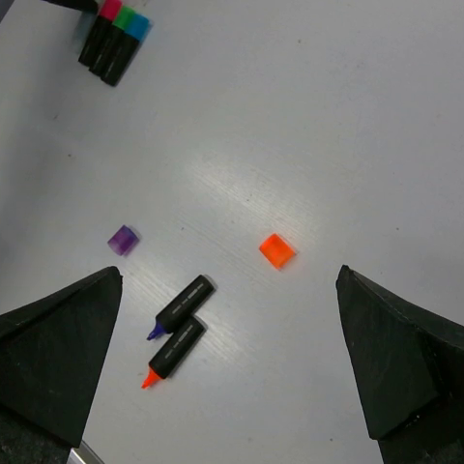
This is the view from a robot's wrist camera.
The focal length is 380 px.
<question>Would it be wrong to deny that the purple cap seen at x=122, y=242 is to the right of the orange cap seen at x=275, y=246, from the camera's perspective?</question>
<answer>no</answer>
<question>If you subtract the horizontal image position of the purple cap seen at x=122, y=242 from that of the orange cap seen at x=275, y=246, measured from the left edge, is the result positive?</question>
<answer>yes</answer>
